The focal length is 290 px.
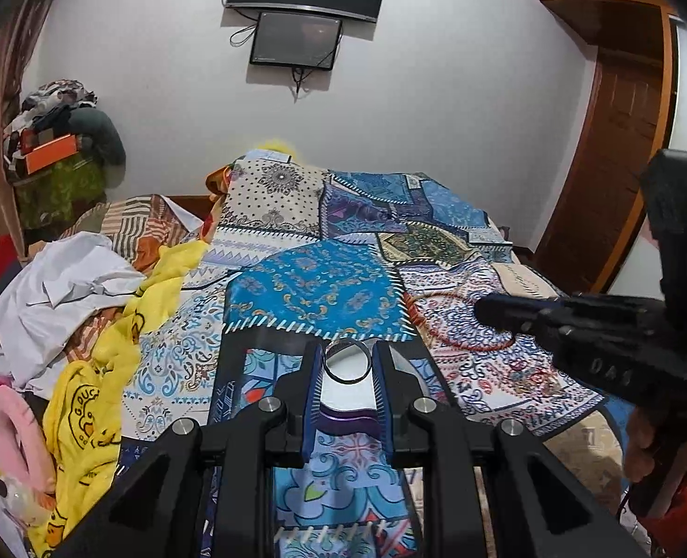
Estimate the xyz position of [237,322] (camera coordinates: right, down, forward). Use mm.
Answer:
(-111, 46, 287)

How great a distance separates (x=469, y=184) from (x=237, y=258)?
164.9 cm

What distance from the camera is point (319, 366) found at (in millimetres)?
103

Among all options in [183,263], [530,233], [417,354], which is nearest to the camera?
[417,354]

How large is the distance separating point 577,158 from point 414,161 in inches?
54.61

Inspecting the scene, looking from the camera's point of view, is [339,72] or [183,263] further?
[339,72]

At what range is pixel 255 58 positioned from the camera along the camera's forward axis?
99.1 centimetres

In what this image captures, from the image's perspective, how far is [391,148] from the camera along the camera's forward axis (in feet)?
4.823

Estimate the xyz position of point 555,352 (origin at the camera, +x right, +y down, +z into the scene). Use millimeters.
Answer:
(87, 31, 92)

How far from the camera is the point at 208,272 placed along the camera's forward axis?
436 mm

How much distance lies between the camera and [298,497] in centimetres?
15.9

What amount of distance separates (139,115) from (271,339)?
1564 millimetres

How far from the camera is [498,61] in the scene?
1.167 m

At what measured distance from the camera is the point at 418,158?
152.7cm

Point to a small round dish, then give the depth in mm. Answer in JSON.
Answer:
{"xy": [347, 380], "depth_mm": 232}

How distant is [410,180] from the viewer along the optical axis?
0.903 meters

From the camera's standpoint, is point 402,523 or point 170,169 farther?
point 170,169

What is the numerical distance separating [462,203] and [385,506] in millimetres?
848
